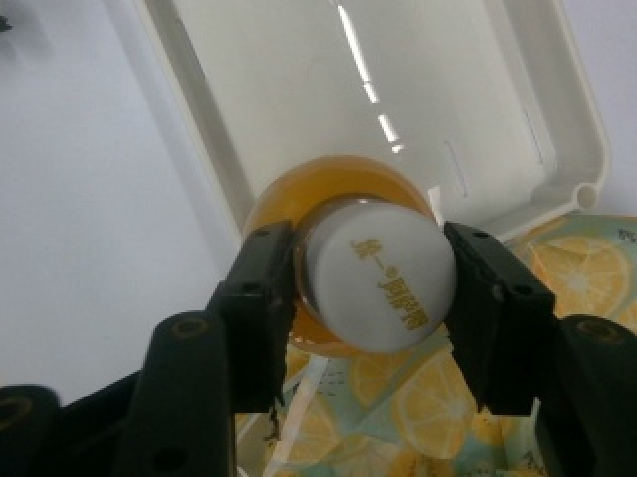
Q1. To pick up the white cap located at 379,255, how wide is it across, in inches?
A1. Somewhere near 1.2in.

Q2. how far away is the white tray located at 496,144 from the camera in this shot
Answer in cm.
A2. Maybe 26.1cm.

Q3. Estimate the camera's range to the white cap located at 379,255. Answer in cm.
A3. Roughly 8.9cm.

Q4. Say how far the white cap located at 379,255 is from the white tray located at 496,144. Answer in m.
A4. Around 0.205m, point to point.

